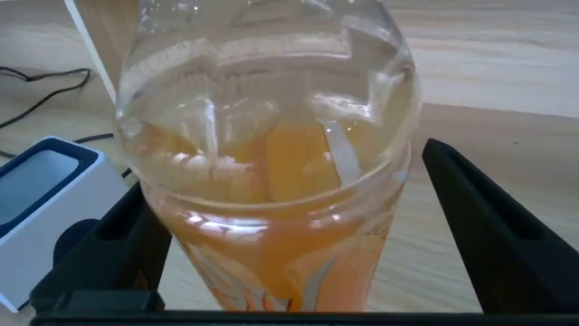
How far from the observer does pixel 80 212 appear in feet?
0.762

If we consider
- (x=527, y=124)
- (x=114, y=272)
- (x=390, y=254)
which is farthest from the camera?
(x=527, y=124)

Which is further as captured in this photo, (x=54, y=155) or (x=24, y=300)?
(x=54, y=155)

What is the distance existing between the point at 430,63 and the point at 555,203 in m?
0.177

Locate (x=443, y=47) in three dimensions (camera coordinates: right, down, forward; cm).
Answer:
(16.2, -12.0, 30.6)

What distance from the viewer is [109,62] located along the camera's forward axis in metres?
0.446

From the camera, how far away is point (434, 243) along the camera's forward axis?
0.685 feet

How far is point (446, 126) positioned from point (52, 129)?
51.3 centimetres

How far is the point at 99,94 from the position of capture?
49.3cm

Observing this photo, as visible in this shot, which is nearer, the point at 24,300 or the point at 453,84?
the point at 24,300

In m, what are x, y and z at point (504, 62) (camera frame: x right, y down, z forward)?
(0.217, -0.100, 0.294)

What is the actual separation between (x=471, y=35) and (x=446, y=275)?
9.26 inches

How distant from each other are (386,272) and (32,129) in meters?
0.508

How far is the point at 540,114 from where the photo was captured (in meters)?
0.310

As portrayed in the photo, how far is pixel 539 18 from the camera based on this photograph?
0.857 feet

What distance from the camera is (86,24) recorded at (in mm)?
407

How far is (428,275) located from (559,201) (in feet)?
0.421

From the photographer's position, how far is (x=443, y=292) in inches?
7.17

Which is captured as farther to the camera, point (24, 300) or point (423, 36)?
point (423, 36)

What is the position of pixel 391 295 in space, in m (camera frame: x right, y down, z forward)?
(0.065, 0.083, 0.185)

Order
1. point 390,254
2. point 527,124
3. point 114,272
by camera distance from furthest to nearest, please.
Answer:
point 527,124
point 390,254
point 114,272

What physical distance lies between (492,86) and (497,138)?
62 mm

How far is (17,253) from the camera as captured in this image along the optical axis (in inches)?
7.88
